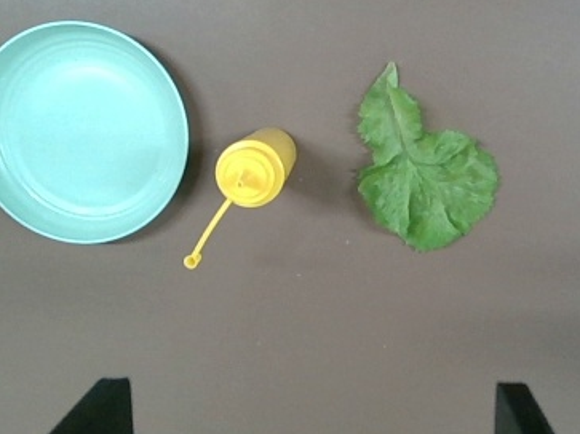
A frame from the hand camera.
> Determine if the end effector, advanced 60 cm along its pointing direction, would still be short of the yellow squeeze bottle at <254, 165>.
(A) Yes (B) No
B
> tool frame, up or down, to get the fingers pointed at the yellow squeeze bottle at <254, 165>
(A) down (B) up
B
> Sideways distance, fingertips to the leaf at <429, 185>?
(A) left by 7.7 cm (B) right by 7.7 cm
B
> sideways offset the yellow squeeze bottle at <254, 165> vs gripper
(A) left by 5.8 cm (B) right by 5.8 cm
A
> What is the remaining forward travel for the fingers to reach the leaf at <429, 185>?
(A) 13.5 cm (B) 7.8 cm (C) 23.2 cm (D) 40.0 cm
D
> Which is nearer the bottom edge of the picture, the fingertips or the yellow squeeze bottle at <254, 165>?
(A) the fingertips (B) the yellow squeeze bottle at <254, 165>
A
